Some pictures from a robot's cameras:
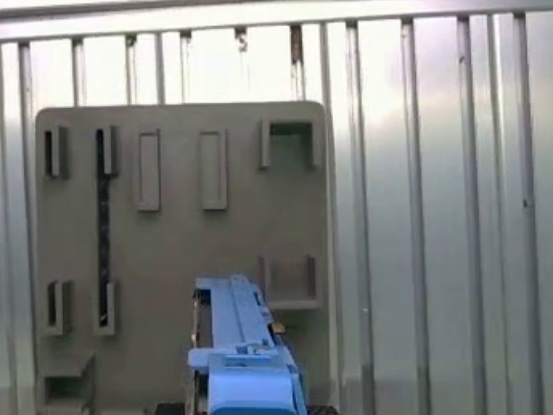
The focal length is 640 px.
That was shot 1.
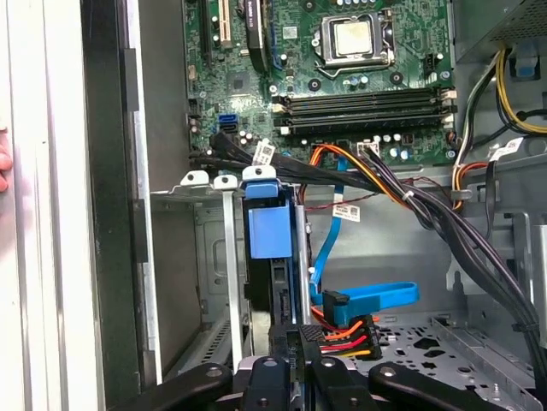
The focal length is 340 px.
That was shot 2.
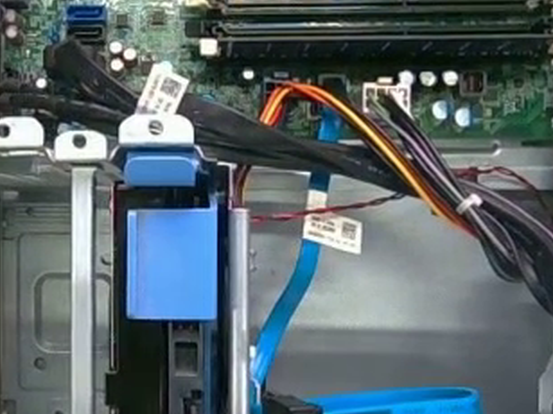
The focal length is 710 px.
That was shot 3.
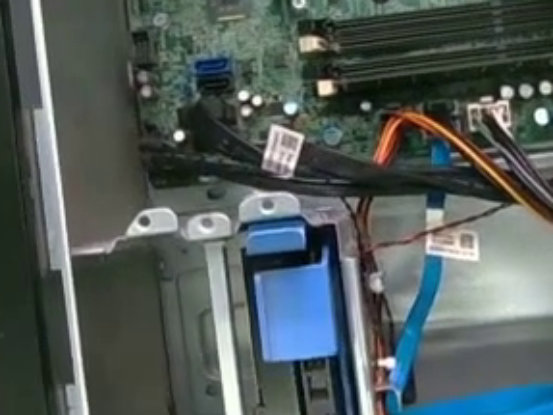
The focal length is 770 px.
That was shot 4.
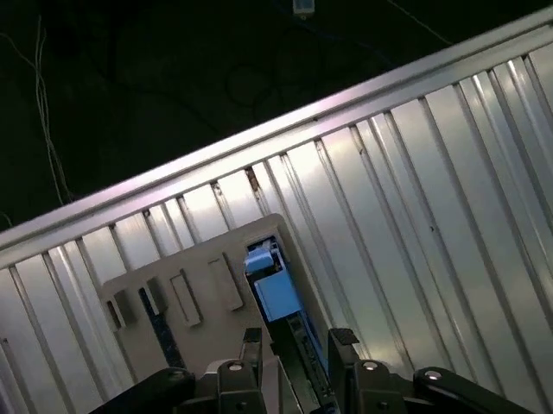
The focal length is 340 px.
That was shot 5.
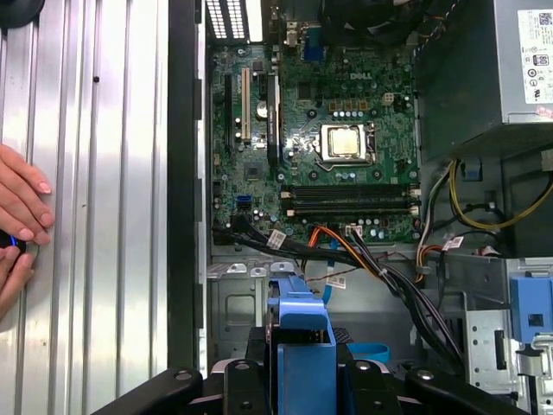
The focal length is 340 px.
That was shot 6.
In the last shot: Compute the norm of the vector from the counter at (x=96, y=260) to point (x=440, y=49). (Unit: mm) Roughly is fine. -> I'd say 470 mm.
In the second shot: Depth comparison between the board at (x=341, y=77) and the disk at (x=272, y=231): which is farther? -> The board is deeper.
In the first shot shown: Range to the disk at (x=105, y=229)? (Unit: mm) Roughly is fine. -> Close to 444 mm.
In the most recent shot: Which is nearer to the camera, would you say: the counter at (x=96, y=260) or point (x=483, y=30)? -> I'd say point (x=483, y=30).
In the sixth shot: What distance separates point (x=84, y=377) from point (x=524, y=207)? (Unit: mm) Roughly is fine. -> It comes to 554 mm.
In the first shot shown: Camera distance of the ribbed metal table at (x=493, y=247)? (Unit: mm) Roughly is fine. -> Maybe 479 mm.
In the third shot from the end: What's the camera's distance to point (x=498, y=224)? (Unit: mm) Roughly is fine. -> Depth: 371 mm.
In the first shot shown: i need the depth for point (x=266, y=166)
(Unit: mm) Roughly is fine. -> It's roughly 418 mm from the lens.
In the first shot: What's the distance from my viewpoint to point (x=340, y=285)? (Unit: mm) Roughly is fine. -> The camera is 471 mm from point (x=340, y=285).
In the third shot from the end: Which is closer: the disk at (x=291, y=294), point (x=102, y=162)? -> Closer: the disk at (x=291, y=294)
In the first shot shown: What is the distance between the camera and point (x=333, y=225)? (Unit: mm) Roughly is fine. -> It's 473 mm away.
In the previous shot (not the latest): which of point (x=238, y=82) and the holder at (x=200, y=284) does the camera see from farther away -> It's point (x=238, y=82).
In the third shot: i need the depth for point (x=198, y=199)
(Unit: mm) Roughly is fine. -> Around 176 mm.
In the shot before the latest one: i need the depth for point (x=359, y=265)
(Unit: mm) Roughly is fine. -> It's 366 mm away.
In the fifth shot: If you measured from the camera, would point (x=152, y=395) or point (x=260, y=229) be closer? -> Should be point (x=152, y=395).
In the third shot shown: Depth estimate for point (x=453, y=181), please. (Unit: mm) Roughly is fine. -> The camera is 262 mm from point (x=453, y=181).
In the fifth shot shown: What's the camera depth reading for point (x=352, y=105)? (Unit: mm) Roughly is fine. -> About 374 mm.
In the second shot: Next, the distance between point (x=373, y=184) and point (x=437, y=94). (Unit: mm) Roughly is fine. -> It comes to 112 mm.
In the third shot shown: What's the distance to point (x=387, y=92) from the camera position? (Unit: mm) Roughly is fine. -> Depth: 293 mm.
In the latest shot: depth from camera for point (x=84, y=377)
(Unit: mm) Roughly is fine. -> 409 mm, roughly.
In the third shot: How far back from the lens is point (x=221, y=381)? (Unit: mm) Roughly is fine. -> Close to 180 mm.
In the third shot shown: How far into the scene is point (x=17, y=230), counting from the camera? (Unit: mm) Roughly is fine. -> Looks like 313 mm.
